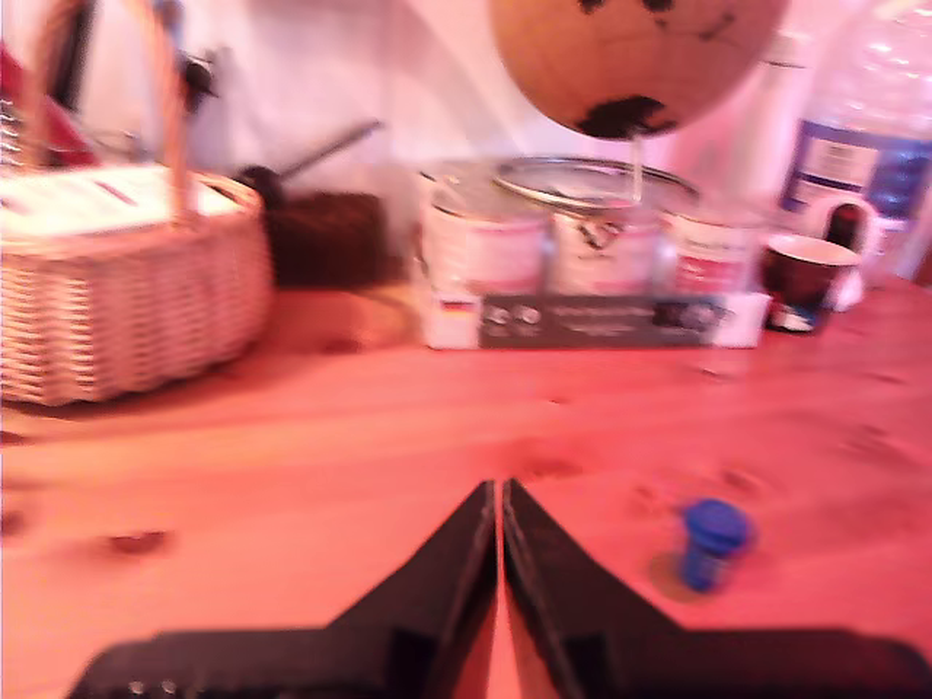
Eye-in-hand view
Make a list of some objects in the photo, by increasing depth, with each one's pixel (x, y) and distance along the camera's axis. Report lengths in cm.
small blue object: [718, 530], 33.1 cm
wicker basket: [93, 316], 41.4 cm
brown globe: [615, 69], 51.2 cm
white can: [481, 238], 52.4 cm
white can: [606, 252], 55.1 cm
white can: [715, 246], 56.5 cm
dark red cup: [800, 273], 62.1 cm
large plastic water bottle: [865, 130], 69.4 cm

